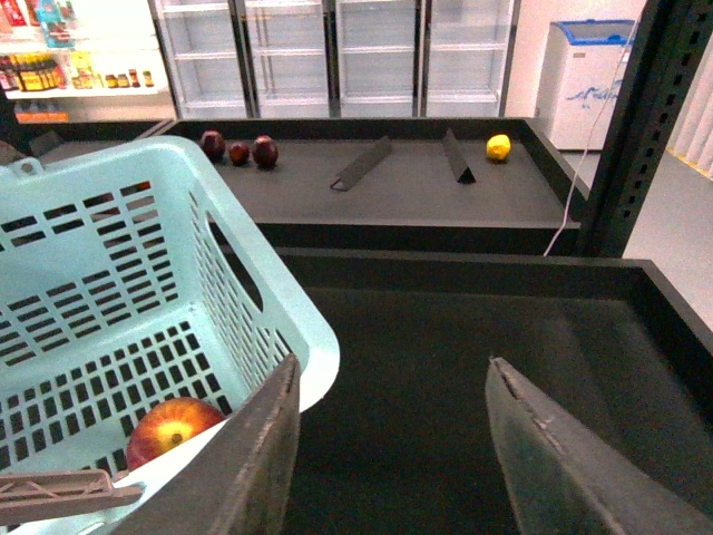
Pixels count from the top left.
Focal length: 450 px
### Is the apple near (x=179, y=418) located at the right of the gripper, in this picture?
No

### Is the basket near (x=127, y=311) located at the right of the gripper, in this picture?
No

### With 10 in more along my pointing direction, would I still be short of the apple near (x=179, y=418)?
No

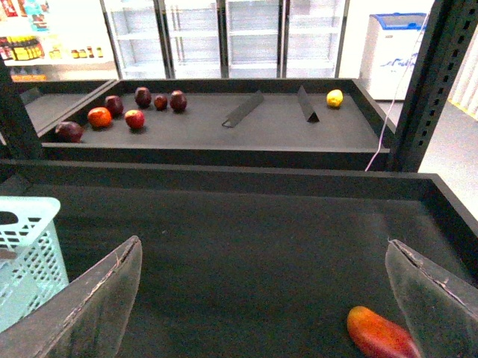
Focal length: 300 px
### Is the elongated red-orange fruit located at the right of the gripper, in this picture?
Yes

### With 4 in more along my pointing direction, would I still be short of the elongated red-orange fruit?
Yes

